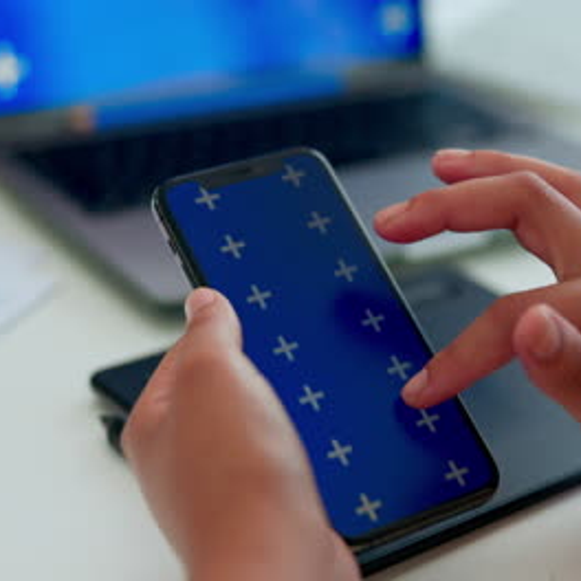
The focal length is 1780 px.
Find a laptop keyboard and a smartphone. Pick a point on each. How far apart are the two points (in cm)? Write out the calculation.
Laptop keyboard: at (251, 137), depth ≈ 89.3 cm
Smartphone: at (326, 340), depth ≈ 60.7 cm
Offset in the image plane ≈ 10.3 cm
Depth offset = 89.3 - 60.7 = 28.6 cm
Straight-line distance = √(offset in the image plane² + depth offset²) = √(10.3² + 28.6²) = 30.4 cm
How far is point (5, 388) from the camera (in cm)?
69.1
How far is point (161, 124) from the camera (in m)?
0.897
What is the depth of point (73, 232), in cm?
78.3
